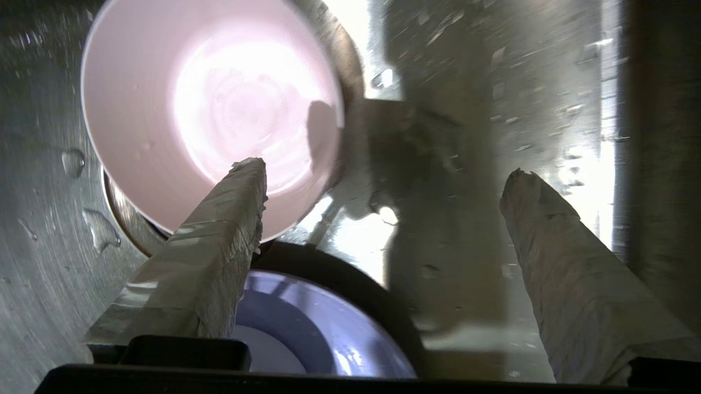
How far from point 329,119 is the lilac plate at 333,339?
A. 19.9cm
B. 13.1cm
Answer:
B
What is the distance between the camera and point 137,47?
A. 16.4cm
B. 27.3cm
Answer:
A
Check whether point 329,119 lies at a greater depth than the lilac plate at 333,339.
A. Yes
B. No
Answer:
B
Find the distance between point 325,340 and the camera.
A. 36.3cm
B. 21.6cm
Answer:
B
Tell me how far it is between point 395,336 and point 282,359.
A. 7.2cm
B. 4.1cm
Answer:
A
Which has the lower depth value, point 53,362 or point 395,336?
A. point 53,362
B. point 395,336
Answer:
B
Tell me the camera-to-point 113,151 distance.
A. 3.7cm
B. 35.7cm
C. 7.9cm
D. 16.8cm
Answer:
D
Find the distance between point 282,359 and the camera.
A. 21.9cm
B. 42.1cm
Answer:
A
